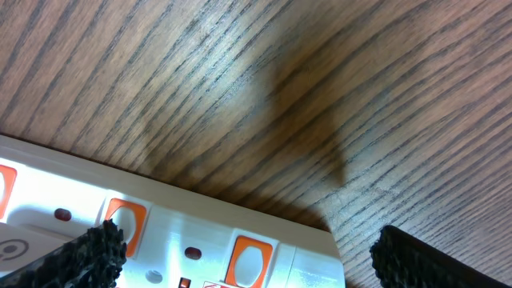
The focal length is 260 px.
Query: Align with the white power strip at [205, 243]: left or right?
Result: The answer is left.
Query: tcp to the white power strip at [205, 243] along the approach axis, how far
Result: About 0.006 meters along the axis.
